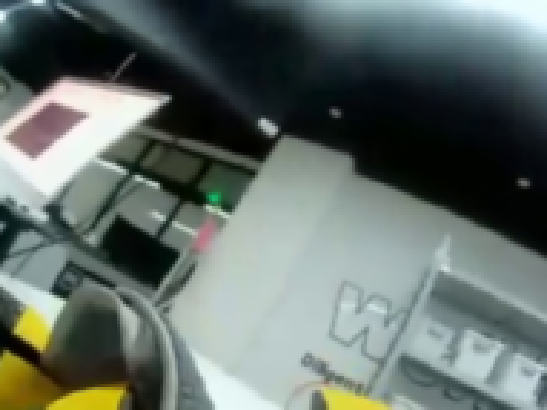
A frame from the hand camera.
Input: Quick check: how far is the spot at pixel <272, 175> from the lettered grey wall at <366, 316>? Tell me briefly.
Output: Somewhere around 1.42 m.
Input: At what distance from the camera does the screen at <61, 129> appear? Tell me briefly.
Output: The screen at <61, 129> sits about 0.46 m away.
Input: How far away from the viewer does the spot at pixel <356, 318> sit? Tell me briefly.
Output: Around 2.55 m.
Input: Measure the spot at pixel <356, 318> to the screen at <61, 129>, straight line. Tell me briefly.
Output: Best guess: 2.51 m.
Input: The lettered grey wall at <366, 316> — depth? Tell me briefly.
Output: I'd say 2.54 m.
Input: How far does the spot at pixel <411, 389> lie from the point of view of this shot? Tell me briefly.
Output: 2.17 m.
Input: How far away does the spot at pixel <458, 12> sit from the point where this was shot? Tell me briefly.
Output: It's about 1.51 m away.
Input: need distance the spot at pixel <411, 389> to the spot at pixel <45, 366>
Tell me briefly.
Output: approx 2.67 m
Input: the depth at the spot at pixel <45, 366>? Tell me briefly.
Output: The depth is 0.12 m.
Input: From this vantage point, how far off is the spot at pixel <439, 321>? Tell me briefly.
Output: It's roughly 2.30 m from the lens.
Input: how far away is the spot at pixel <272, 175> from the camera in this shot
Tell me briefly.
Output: Maybe 3.04 m.
